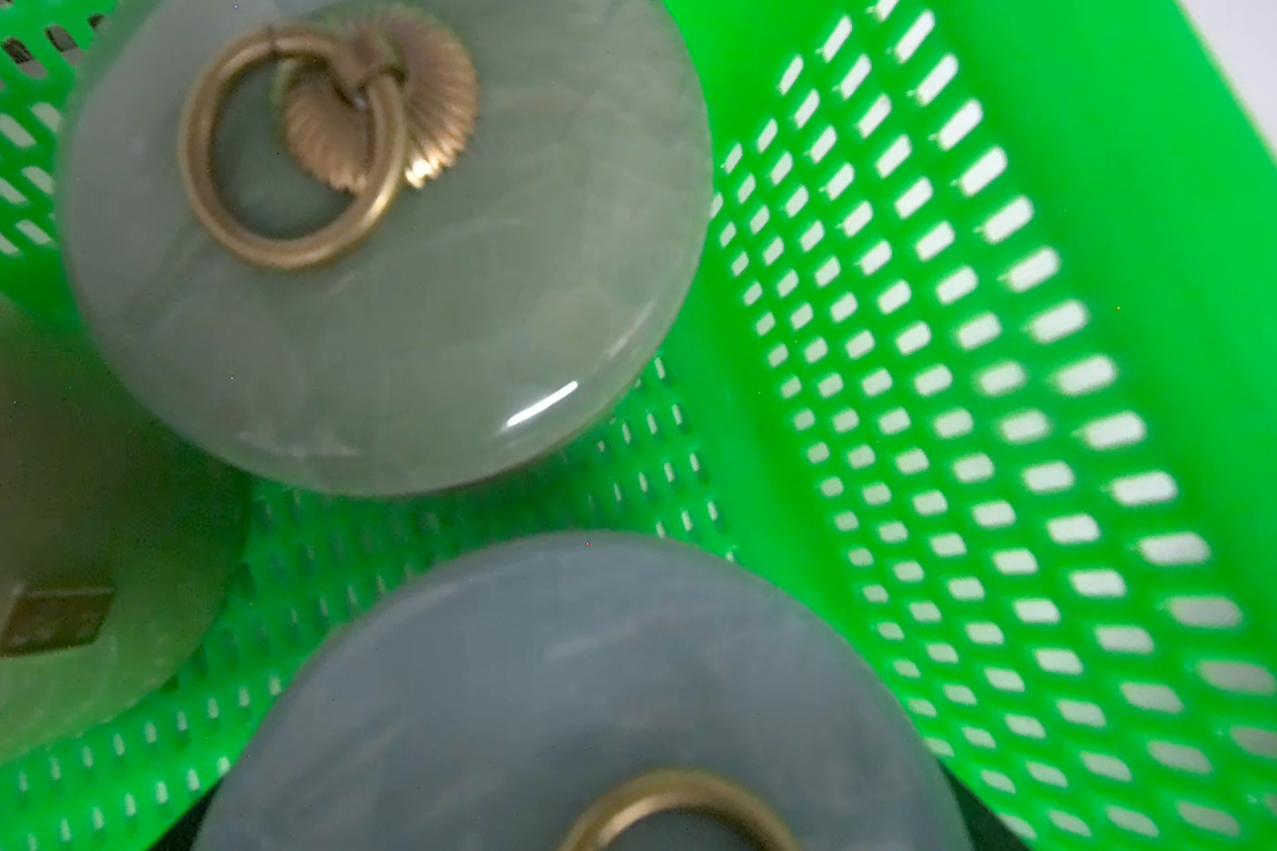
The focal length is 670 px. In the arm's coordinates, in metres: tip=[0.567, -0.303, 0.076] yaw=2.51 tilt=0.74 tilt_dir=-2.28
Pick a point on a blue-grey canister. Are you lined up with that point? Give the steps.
Blue-grey canister: pixel (471, 731)
Where the gripper would land if lowered straight down: (587, 764)
Offset right in the picture ≈ -0.013 m
Offset up in the picture ≈ 0.011 m
Picture right, in the arm's axes = (cos(yaw), sin(yaw)) = (cos(2.51), sin(2.51)) = (-0.807, 0.590)
Picture up, in the arm's axes = (-sin(yaw), cos(yaw)) = (-0.590, -0.807)
Move = offset right × picture right + offset up × picture up = -0.013 × (-0.807, 0.590) + 0.011 × (-0.590, -0.807) = (0.004, -0.017) m
New position = tip + move = (0.567, -0.303) + (0.004, -0.017) = (0.571, -0.320) m
Distance to move = √(0.004² + (-0.017)²) = 0.017 m
Lined up (within 0.02 m)? 0.017 < 0.02, so yes
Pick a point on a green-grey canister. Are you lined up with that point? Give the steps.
Green-grey canister: pixel (471, 302)
Where the gripper would land if lowered straight down: (587, 764)
Offset right in the picture ≈ -0.015 m
Offset up in the picture ≈ 0.051 m
Picture right, in the arm's axes = (cos(yaw), sin(yaw)) = (cos(2.51), sin(2.51)) = (-0.807, 0.590)
Picture up, in the arm's axes = (-sin(yaw), cos(yaw)) = (-0.590, -0.807)
Move = offset right × picture right + offset up × picture up = -0.015 × (-0.807, 0.590) + 0.051 × (-0.590, -0.807) = (-0.018, -0.050) m
New position = tip + move = (0.567, -0.303) + (-0.018, -0.050) = (0.549, -0.353) m
Distance to move = √((-0.018)² + (-0.050)²) = 0.053 m
Lined up (within 0.02 m)? 0.053 ≥ 0.02, so no
